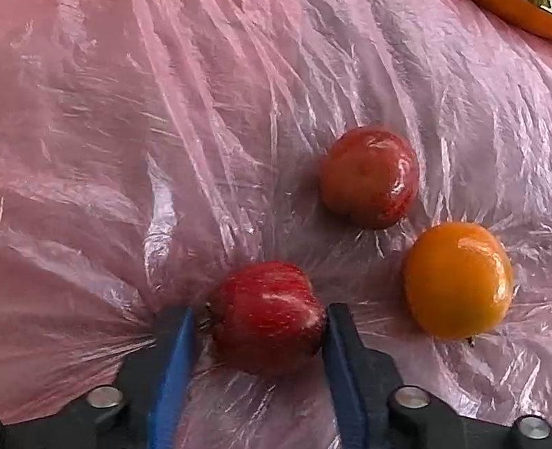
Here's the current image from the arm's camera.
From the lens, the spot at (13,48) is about 12 centimeters away.
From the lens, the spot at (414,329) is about 13 centimeters away.
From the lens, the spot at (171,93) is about 13 centimeters away.
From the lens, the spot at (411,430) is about 7 centimeters away.
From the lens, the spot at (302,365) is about 11 centimeters away.
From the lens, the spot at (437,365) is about 13 centimeters away.
